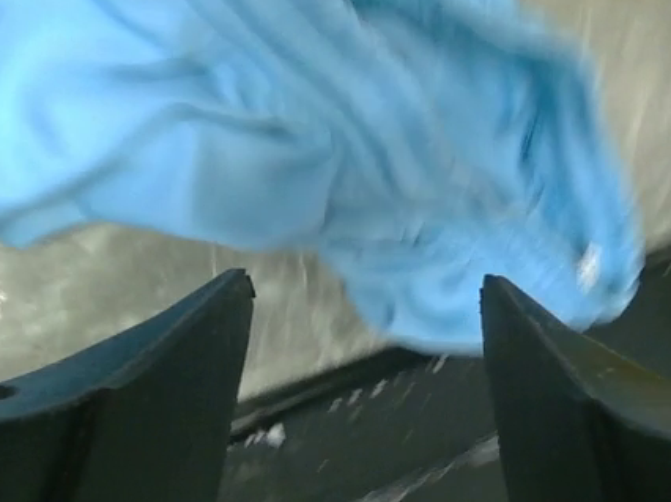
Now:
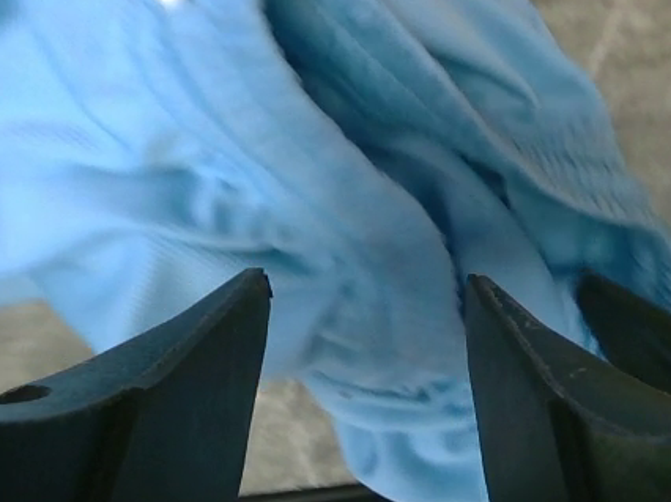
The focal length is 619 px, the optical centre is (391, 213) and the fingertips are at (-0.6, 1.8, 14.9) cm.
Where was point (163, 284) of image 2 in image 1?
[209, 163]
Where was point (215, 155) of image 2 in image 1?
[233, 43]
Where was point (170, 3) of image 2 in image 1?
out of view
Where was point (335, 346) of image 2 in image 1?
[345, 209]
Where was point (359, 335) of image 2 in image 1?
[364, 195]
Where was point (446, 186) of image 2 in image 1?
[410, 51]
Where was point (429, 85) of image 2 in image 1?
out of view
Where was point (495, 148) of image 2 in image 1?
[446, 10]
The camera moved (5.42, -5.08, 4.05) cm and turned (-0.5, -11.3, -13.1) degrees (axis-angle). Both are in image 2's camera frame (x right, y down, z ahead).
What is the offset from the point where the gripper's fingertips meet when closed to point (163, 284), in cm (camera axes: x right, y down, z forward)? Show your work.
In image 1: (209, 163)
Lens distortion: small
Corrected for the turn = (209, 163) rotated by (0.5, 11.3, 13.1) degrees = (351, 134)
Shift in x = 351 - 163 = 188 px
Pixels from centre = 351 - 391 = -40 px
Depth = (focal length * move right - pixels from centre * move ahead) / shift = (619 * 5.42 - (-40) * 4.05) / 188 = (3354.98 - (-162)) / 188 = 3516.98 / 188 = 18.7 cm
Right of the camera = (x - centre x) * depth / focal length = (163 - 391) * 18.7 / 619 = -6.9 cm
Down from the camera = (y - centre y) * depth / focal length = (284 - 213) * 18.7 / 619 = 2.1 cm
Offset = (right, down, depth) - fingertips = (-6.9, 2.1, 18.7) - (-0.6, 1.8, 14.9) = (-6.3, 0.3, 3.8) cm
Between the fingers? no
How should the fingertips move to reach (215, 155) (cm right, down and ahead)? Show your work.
In image 1: (233, 43)
Lens distortion: small
Corrected for the turn = (233, 43) rotated by (0.5, 11.3, 13.1) degrees = (399, 24)
Shift in x = 399 - 215 = 184 px
Pixels from centre = 399 - 391 = 8 px
Depth = (focal length * move right - pixels from centre * move ahead) / shift = (619 * 5.42 - 8 * 4.05) / 184 = (3354.98 - 32.4) / 184 = 3322.58 / 184 = 18.1 cm
Right of the camera = (x - centre x) * depth / focal length = (215 - 391) * 18.1 / 619 = -5.1 cm
Down from the camera = (y - centre y) * depth / focal length = (155 - 213) * 18.1 / 619 = -1.7 cm
Offset = (right, down, depth) - fingertips = (-5.1, -1.7, 18.1) - (-0.6, 1.8, 14.9) = (-4.5, -3.5, 3.2) cm
Between the fingers? no
